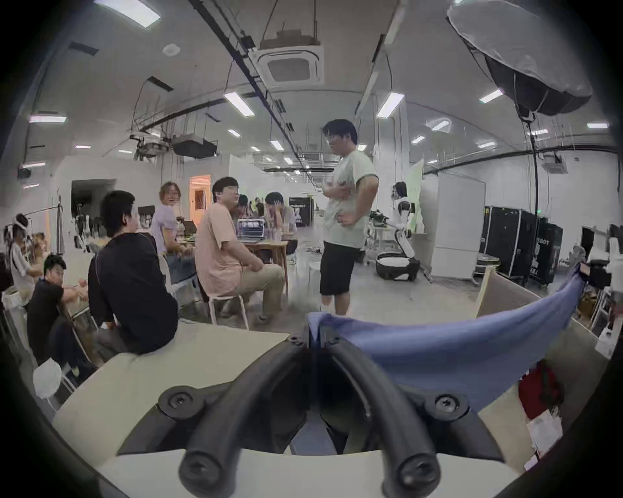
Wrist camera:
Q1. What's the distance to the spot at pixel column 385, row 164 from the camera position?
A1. 4.90 m

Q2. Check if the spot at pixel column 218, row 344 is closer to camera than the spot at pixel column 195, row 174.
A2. Yes

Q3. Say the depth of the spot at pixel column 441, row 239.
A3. 2.51 m

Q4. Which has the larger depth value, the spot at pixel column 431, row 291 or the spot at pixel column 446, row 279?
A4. The spot at pixel column 446, row 279

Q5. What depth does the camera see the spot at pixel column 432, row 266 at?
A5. 2.64 m

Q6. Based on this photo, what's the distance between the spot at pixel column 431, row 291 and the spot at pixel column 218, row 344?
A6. 2.72 m

